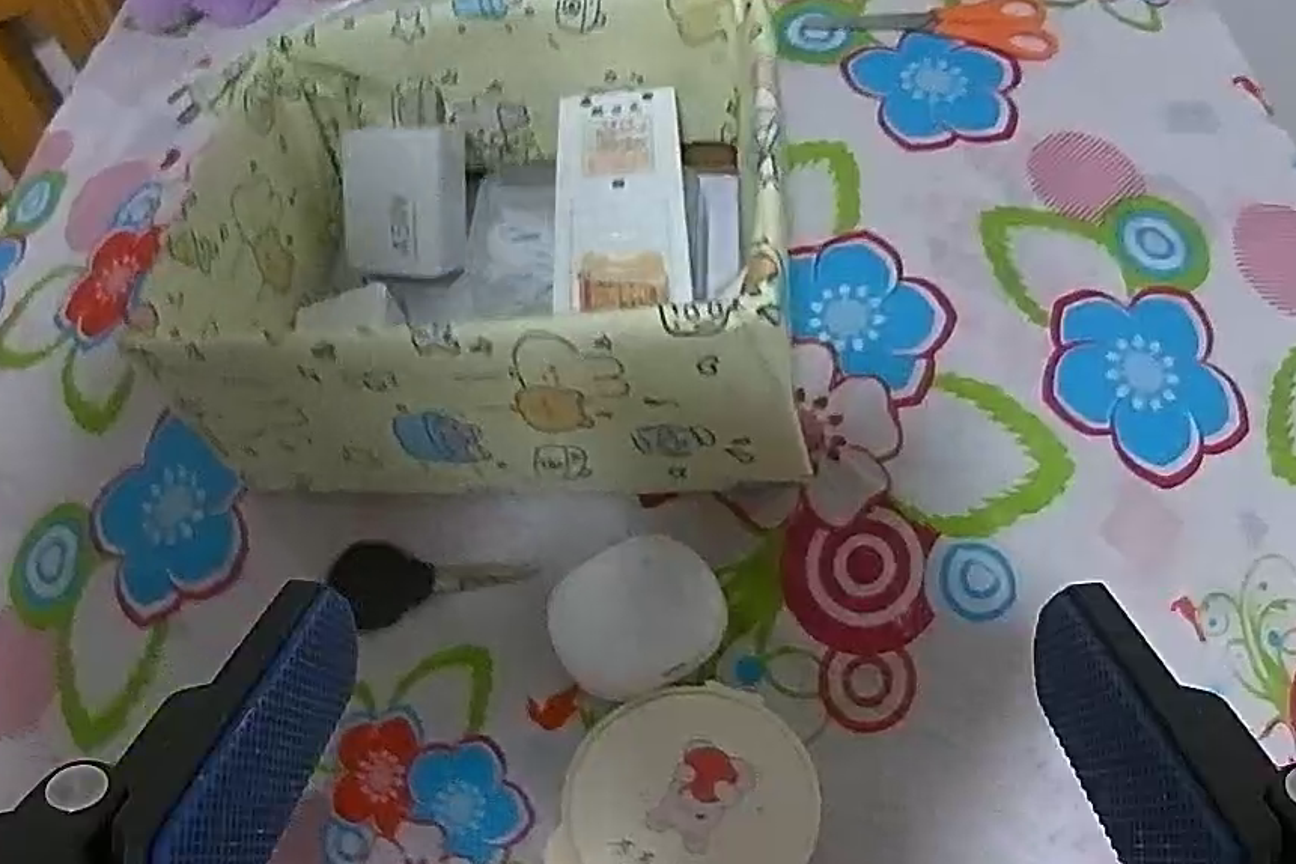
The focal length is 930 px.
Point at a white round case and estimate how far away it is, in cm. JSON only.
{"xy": [634, 614], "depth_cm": 26.8}
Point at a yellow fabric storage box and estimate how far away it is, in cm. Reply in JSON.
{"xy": [461, 411], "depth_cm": 25.7}
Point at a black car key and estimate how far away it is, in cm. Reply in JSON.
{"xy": [386, 584], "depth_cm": 29.5}
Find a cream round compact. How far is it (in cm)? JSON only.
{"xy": [687, 803], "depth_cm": 24.2}
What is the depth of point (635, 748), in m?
0.253
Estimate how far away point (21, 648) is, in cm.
29.0
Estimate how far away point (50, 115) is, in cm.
65.8
